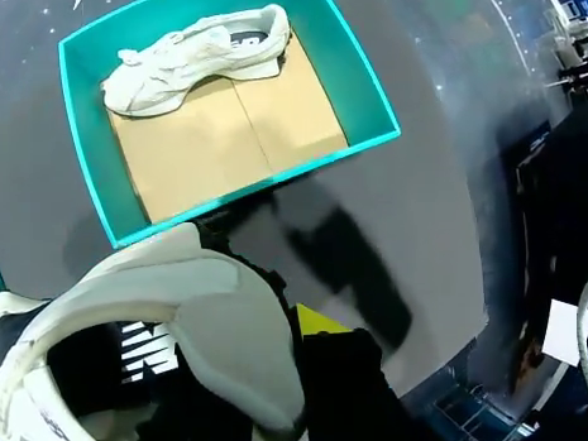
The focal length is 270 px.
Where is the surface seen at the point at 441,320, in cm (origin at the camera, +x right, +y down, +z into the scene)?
(36.1, 24.2, 54.7)

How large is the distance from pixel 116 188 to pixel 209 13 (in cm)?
29.7

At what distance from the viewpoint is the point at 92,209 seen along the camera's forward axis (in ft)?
1.14

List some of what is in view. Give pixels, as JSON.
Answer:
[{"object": "held shoe", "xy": [186, 300]}]

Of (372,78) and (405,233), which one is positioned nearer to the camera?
(372,78)

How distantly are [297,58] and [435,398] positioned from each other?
8.354 ft

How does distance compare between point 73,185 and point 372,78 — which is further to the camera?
point 73,185

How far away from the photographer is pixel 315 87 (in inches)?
16.31

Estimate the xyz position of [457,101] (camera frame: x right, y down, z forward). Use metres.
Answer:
(1.138, -0.796, 1.463)

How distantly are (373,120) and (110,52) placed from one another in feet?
1.33

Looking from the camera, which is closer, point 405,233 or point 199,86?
point 199,86

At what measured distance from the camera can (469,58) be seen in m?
1.50

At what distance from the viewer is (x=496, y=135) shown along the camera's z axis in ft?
5.27

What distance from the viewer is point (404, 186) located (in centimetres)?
48.2

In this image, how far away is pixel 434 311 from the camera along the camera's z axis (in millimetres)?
535

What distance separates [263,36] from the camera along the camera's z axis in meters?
0.34

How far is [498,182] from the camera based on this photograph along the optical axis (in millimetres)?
1629

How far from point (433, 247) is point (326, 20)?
47.0 centimetres
